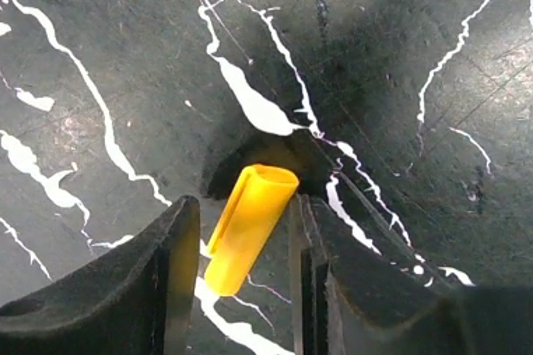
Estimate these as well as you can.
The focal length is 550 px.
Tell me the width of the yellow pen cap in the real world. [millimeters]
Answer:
14 millimetres.
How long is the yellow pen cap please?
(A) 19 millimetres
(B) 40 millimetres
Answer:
B
